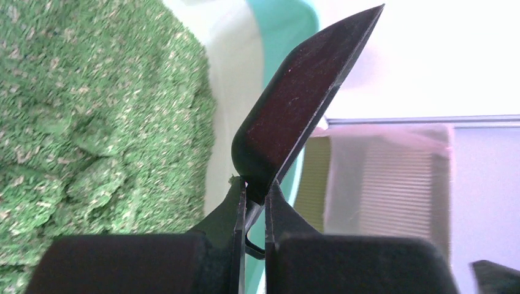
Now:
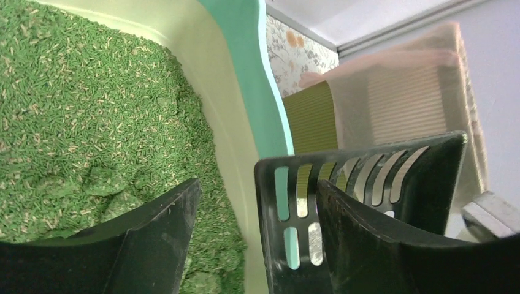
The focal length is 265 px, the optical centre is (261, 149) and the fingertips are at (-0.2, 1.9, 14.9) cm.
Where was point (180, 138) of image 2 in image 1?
[184, 131]
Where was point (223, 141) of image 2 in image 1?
[221, 153]
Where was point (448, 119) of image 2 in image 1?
[433, 201]
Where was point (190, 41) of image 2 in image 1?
[228, 48]
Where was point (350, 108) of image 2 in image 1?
[346, 166]
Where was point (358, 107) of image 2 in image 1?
[353, 167]
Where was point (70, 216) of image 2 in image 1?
[45, 159]
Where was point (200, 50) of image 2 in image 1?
[235, 61]
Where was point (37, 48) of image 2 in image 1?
out of view
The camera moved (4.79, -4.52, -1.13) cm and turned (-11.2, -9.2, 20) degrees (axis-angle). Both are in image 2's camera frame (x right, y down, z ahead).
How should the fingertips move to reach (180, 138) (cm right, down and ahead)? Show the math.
Match in image 1: (184, 131)
Lens distortion: small
Without the rotation = (184, 131) rotated by (11.2, 9.2, -20) degrees = (216, 100)
Shift in y = 100 - 138 = -38 px
Pixels from centre = 100 - 149 = -49 px
Depth = (focal length × move down - pixels from centre × move ahead) / shift = (265 × (-4.52) - (-49) × (-1.13)) / (-38) = (-1197.8 - 55.37) / (-38) = -1253.17 / (-38) = 33.0 cm
Right of the camera = (x - centre x) × depth / focal length = (180 - 261) × 33.0 / 265 = -10.1 cm
Down from the camera = (y - centre y) × depth / focal length = (138 - 149) × 33.0 / 265 = -1.4 cm
From the fingertips = (right, down, depth) - fingertips = (-10.1, -1.4, 33.0) - (-0.2, 1.9, 14.9) = (-9.9, -3.3, 18.1) cm
Between the fingers? no
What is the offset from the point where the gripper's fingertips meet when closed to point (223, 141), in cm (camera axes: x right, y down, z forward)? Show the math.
Match in image 1: (221, 153)
Lens distortion: small
Without the rotation = (221, 153) rotated by (11.2, 9.2, -20) degrees = (258, 108)
Shift in x = 258 - 223 = 35 px
Pixels from centre = 258 - 261 = -3 px
Depth = (focal length × move right - pixels from centre × move ahead) / shift = (265 × 4.79 - (-3) × (-1.13)) / 35 = (1269.35 - 3.39) / 35 = 1265.96 / 35 = 36.2 cm
Right of the camera = (x - centre x) × depth / focal length = (223 - 261) × 36.2 / 265 = -5.2 cm
Down from the camera = (y - centre y) × depth / focal length = (141 - 149) × 36.2 / 265 = -1.1 cm
From the fingertips = (right, down, depth) - fingertips = (-5.2, -1.1, 36.2) - (-0.2, 1.9, 14.9) = (-5.0, -3.0, 21.3) cm
Between the fingers? no
